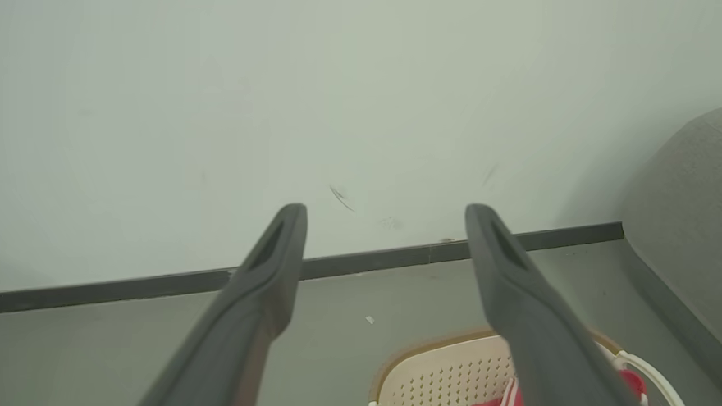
- Which is more close to camera, the spot at column 218, row 275 or the spot at column 655, row 249?
- the spot at column 655, row 249
- Need depth of the spot at column 668, row 275 from the camera. Give it in cm. No need to be exact.
- 53 centimetres
- What's the z-distance of the spot at column 721, row 56 from the camera? Give it in cm. No need to be exact.
- 54 centimetres
- depth of the spot at column 122, row 180
Give it in cm. No need to be exact.
- 61 centimetres
- Which is further into the scene, the spot at column 303, row 91 or the spot at column 404, row 385?
- the spot at column 303, row 91
